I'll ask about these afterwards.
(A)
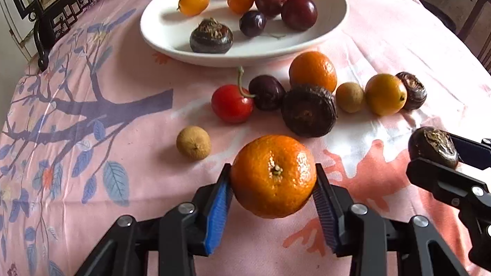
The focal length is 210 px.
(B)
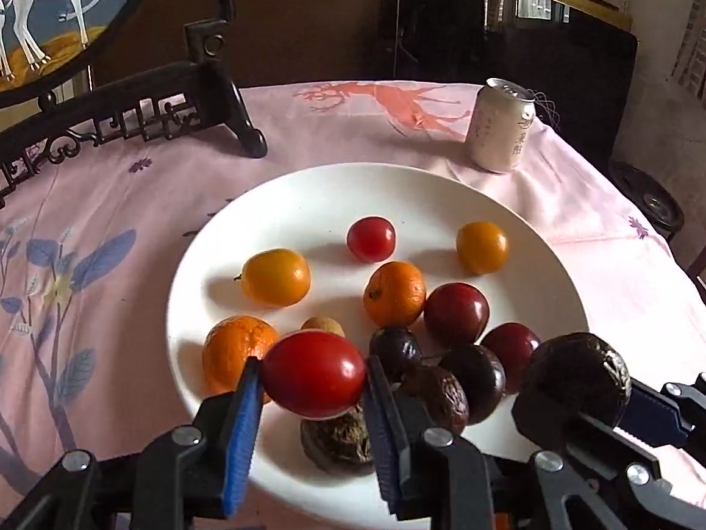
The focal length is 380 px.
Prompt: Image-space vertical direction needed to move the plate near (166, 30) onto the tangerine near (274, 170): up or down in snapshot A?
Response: down

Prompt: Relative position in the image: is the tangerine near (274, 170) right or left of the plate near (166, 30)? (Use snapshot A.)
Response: right

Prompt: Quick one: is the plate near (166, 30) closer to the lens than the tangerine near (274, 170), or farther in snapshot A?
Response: farther

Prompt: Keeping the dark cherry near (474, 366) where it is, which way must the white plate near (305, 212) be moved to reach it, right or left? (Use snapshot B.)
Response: right

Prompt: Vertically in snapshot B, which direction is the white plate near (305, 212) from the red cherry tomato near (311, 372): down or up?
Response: up

